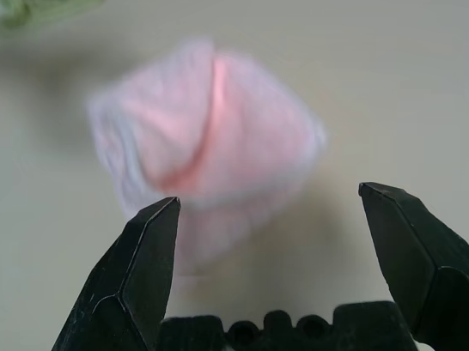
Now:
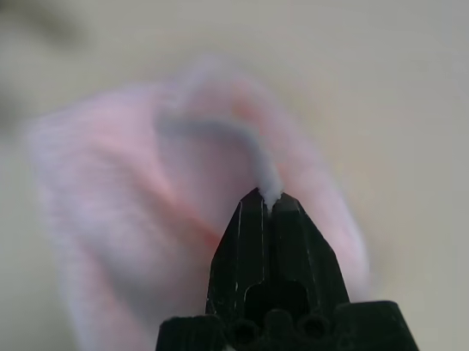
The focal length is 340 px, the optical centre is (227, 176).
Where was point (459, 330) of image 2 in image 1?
[422, 172]
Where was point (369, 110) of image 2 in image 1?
[322, 50]
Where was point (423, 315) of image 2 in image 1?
[391, 167]
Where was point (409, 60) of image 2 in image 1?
[347, 15]
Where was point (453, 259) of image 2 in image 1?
[408, 128]
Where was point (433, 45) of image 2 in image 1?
[364, 2]
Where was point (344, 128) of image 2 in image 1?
[305, 64]
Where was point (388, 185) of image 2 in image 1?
[346, 92]
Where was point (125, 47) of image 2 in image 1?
[134, 50]
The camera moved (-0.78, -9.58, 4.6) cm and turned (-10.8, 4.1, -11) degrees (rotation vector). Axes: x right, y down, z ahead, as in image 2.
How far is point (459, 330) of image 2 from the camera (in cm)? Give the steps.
Match in image 1: (422, 172)
Lens distortion: small
Corrected for the turn = (422, 172) rotated by (10.8, -4.1, 11) degrees = (396, 143)
Disparity in y = 143 − 330 = -187 px
Pixels from centre = 143 − 176 = -33 px
Depth = (focal length × move down − pixels from centre × move ahead) / disparity = (340 × (-9.58) − (-33) × 4.6) / (-187) = (-3257.2 − (-151.8)) / (-187) = -3105.4 / (-187) = 16.6 cm
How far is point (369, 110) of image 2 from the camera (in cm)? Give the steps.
Match in image 1: (322, 50)
Lens distortion: small
Corrected for the turn = (322, 50) rotated by (10.8, -4.1, 11) degrees = (333, -5)
Disparity in y = -5 − 110 = -115 px
Pixels from centre = -5 − 176 = -181 px
Depth = (focal length × move down − pixels from centre × move ahead) / disparity = (340 × (-9.58) − (-181) × 4.6) / (-115) = (-3257.2 − (-832.6)) / (-115) = -2424.6 / (-115) = 21.1 cm
